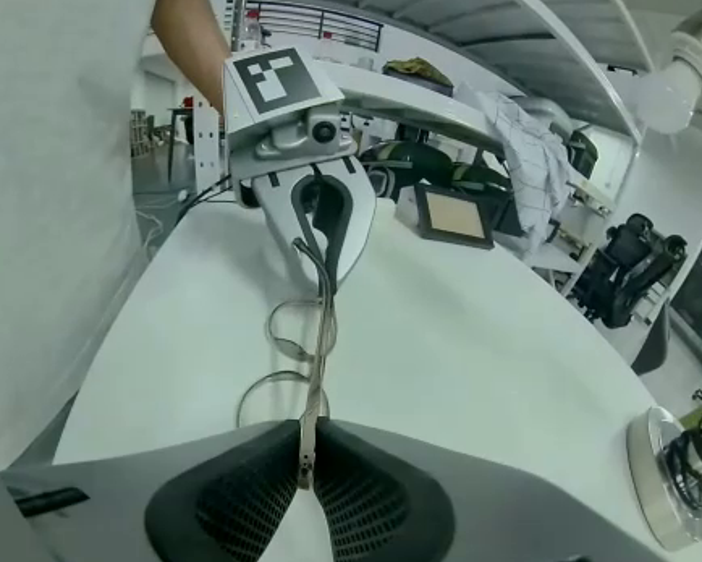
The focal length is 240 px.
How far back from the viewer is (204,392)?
123 millimetres

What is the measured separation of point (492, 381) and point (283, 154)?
0.243m

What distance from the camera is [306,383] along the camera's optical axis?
0.148 meters

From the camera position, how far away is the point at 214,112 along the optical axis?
379mm

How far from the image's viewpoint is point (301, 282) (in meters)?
0.167

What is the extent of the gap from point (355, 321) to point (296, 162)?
13.6 centimetres

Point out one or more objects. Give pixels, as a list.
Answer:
- glasses [290,349]

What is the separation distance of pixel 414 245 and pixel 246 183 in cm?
27.3

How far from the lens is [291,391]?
0.141 metres

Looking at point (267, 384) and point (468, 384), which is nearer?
point (267, 384)

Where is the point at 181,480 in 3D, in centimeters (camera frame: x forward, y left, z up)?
(4.7, 4.7, -5.8)

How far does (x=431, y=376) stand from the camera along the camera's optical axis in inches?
6.99

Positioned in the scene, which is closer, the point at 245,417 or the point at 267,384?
the point at 245,417

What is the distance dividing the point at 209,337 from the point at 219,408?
0.191ft

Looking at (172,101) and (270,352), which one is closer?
(270,352)

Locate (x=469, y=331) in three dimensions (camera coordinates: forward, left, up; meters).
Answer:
(0.234, -0.119, -0.048)

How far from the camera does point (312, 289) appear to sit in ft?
0.543

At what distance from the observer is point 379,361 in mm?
178
